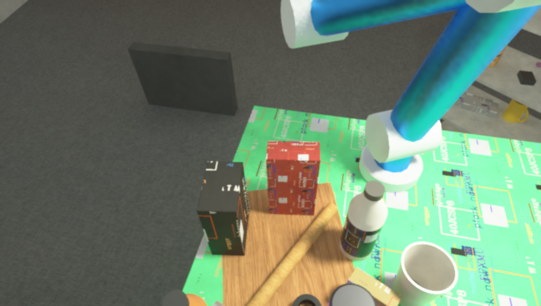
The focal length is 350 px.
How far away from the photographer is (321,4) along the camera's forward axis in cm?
61.1

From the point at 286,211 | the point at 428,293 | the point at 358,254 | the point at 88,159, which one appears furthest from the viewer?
the point at 88,159

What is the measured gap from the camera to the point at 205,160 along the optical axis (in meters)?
1.908

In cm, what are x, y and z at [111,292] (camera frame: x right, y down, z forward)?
(-65.3, 57.5, 145.1)

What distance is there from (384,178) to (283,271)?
289 mm

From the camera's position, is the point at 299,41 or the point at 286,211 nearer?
the point at 299,41

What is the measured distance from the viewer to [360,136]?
863 millimetres

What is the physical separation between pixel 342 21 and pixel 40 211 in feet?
5.768

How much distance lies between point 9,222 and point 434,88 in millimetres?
1942

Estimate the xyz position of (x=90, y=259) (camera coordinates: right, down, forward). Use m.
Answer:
(-0.793, 0.470, 1.548)

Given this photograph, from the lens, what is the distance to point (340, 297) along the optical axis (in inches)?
19.37

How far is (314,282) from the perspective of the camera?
630 millimetres

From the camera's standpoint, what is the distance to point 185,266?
1.516 meters

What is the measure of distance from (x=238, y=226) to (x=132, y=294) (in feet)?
3.615

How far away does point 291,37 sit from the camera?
26.66 inches

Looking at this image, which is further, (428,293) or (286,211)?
(286,211)

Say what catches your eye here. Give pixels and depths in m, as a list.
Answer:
- bottle (363,222): 0.555 m
- box (292,176): 0.625 m
- cup (425,273): 0.597 m

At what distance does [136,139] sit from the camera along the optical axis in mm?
2025
